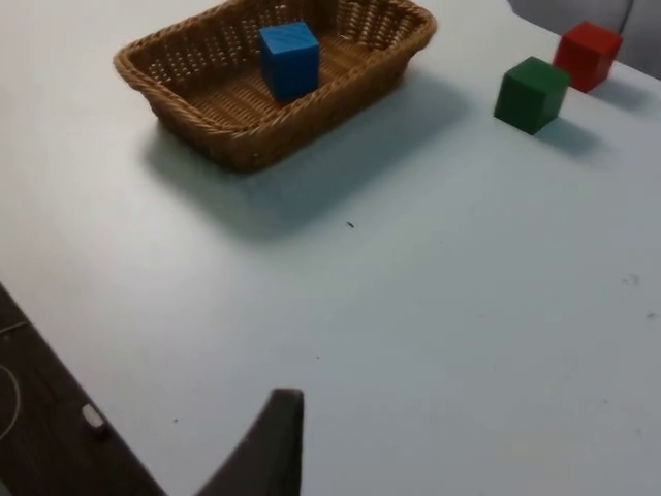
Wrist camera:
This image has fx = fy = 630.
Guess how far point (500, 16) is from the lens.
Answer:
Approximately 0.808m
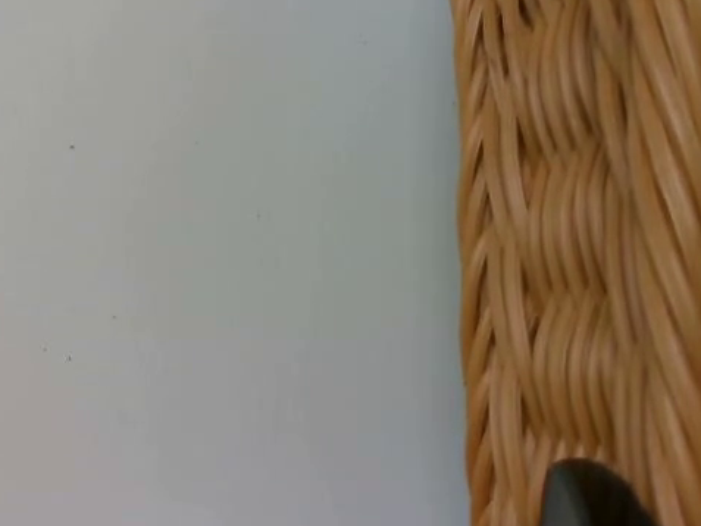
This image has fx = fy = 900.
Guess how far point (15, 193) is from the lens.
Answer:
Approximately 0.248m
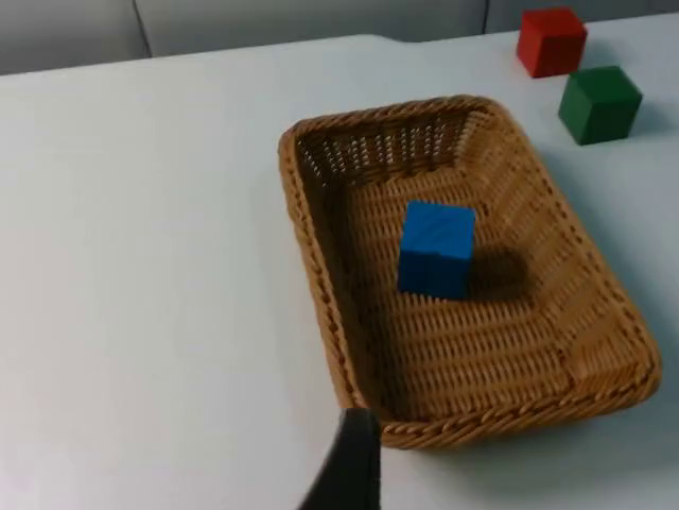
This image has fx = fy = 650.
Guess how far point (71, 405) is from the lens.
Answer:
Approximately 0.459m
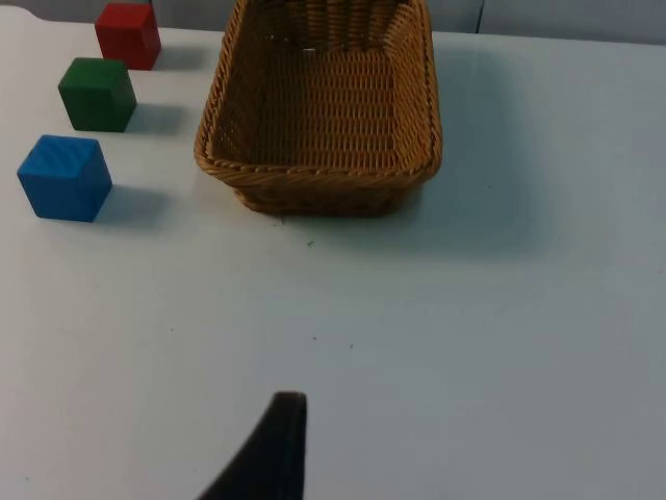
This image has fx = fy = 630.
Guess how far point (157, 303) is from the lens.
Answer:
Approximately 0.482m
